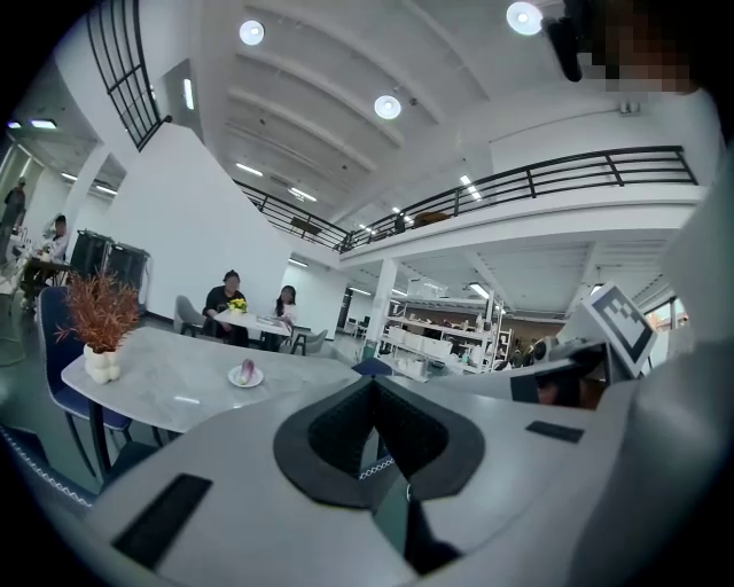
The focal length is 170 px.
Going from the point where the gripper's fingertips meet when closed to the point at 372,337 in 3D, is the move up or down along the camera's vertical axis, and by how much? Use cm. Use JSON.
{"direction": "down", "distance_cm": 85.4}

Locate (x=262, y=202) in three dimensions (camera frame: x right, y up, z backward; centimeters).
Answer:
(-331.3, 277.2, -448.3)

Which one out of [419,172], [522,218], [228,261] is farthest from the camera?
[419,172]

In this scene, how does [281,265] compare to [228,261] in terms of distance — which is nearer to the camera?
[228,261]

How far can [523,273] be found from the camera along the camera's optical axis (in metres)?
3.169

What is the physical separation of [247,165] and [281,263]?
6300 mm

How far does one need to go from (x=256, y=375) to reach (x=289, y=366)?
23.8 centimetres

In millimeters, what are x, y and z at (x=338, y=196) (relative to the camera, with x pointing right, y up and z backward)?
(-1469, 4530, -7522)

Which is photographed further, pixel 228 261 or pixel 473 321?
pixel 473 321

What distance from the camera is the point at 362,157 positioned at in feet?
17.417

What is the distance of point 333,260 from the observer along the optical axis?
5420 millimetres

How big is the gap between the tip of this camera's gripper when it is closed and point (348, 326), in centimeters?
700.2

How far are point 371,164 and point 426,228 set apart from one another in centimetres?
449.9

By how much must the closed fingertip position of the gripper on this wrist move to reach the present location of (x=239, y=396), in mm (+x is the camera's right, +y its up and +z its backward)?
(-428, -281, -321)

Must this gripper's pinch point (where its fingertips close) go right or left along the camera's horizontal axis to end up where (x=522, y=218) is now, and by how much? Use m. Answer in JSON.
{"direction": "right", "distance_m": 2.007}

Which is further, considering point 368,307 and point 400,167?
point 368,307

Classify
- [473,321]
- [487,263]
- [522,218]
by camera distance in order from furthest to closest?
[473,321]
[487,263]
[522,218]

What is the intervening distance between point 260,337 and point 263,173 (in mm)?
7301

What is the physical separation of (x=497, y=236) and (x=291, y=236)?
4.824m

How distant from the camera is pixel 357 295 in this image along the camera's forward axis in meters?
7.108

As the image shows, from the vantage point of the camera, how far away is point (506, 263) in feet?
9.861

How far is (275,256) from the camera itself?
3.150 metres

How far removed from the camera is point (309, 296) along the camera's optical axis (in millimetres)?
5921

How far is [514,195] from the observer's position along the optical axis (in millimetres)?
2152

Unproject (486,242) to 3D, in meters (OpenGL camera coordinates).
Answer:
(1.662, 0.714, -2.157)

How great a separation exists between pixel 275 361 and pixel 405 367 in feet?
7.821

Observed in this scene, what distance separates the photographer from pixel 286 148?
4987 mm
